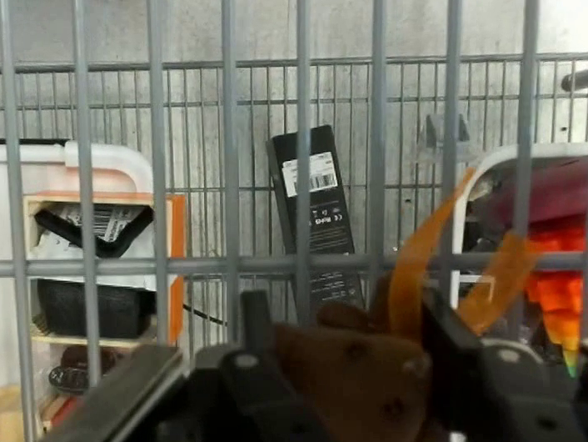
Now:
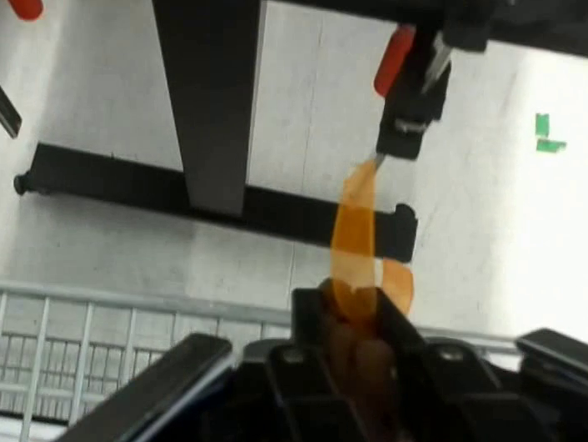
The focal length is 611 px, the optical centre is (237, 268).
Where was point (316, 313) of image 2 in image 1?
on the gripper
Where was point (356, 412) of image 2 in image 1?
on the gripper
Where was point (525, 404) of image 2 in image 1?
on the gripper
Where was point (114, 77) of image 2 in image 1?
out of view
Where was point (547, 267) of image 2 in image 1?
out of view
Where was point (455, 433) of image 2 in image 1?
on the gripper
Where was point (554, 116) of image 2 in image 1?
out of view
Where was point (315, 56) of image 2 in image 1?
out of view
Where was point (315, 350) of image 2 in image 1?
on the gripper
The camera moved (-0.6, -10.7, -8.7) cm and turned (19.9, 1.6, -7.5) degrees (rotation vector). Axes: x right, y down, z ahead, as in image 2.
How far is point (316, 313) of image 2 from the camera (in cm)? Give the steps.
Match in image 1: it moves with the camera, so can't triangulate
Depth: about 15.4 cm
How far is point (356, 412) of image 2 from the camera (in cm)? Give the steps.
Match in image 1: it moves with the camera, so can't triangulate
Depth: about 10.1 cm
